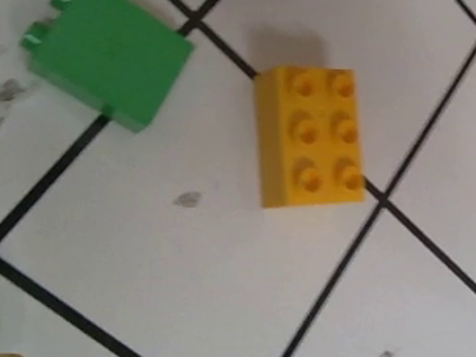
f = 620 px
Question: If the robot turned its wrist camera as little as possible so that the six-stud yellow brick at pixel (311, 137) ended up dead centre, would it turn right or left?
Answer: right

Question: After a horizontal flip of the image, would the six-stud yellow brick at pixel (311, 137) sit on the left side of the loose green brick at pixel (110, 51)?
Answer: yes

